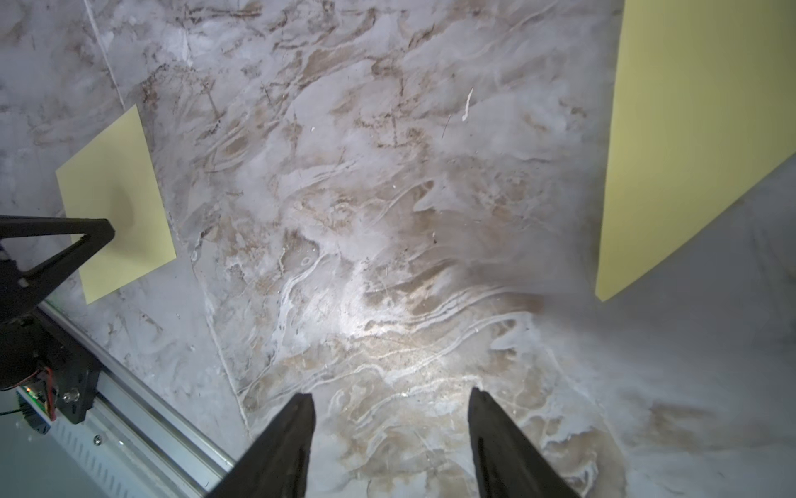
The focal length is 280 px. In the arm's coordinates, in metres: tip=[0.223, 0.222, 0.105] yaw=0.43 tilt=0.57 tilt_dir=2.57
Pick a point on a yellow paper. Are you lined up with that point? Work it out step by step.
Yellow paper: pixel (106, 179)
Where the gripper would land: (440, 332)
Error right in the picture ≈ -0.337 m
Error up in the picture ≈ 0.114 m
Picture right, in the arm's axes = (cos(yaw), sin(yaw)) = (cos(0.43), sin(0.43)) = (0.909, 0.417)
Picture up, in the arm's axes = (-sin(yaw), cos(yaw)) = (-0.417, 0.909)
Move = error right × picture right + error up × picture up = -0.337 × (0.909, 0.417) + 0.114 × (-0.417, 0.909) = (-0.354, -0.037) m
New position = tip + move = (0.223, 0.222) + (-0.354, -0.037) = (-0.131, 0.185) m
Distance to move = √((-0.354)² + (-0.037)²) = 0.356 m
Lined up (within 0.02 m)? 0.356 ≥ 0.02, so no
